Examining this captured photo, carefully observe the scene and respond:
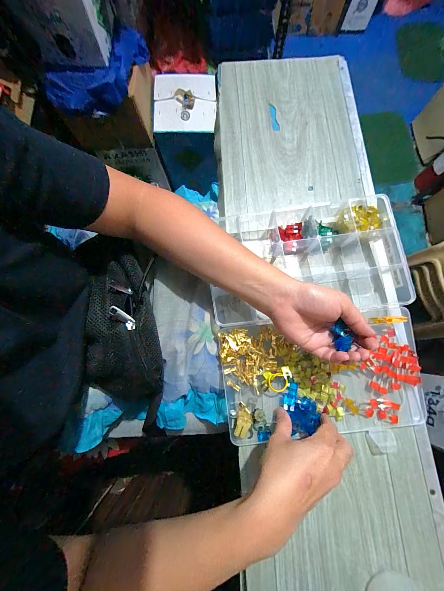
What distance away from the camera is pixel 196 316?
0.341m

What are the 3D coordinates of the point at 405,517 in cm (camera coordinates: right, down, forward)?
(23.9, 29.0, 29.7)

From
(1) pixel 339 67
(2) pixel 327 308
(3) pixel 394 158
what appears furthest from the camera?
(3) pixel 394 158

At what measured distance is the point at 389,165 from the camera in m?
1.449

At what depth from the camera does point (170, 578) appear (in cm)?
21.0

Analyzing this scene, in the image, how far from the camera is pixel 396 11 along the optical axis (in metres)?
1.626

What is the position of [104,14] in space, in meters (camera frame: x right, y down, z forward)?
(-0.305, -0.729, 0.592)

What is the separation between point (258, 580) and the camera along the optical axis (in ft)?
0.974

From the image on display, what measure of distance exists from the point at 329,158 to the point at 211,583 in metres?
0.603

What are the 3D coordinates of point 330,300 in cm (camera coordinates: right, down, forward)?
(11.9, 0.5, 25.0)

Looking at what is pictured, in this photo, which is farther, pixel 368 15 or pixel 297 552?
pixel 368 15

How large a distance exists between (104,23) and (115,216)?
28.57 inches

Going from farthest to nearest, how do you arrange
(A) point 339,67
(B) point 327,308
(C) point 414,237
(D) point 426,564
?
1. (C) point 414,237
2. (A) point 339,67
3. (D) point 426,564
4. (B) point 327,308

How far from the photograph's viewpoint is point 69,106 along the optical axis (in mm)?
697

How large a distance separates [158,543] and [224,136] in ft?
1.948

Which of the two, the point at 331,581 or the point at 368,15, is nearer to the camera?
the point at 331,581

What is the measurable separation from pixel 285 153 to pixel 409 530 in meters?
0.598

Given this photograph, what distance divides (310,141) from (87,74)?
65.5 centimetres

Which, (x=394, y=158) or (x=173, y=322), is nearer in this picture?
(x=173, y=322)

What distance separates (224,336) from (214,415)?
0.460ft

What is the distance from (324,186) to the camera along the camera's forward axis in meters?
0.412

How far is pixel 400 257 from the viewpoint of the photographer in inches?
13.02

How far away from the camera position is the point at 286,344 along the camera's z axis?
12.88 inches
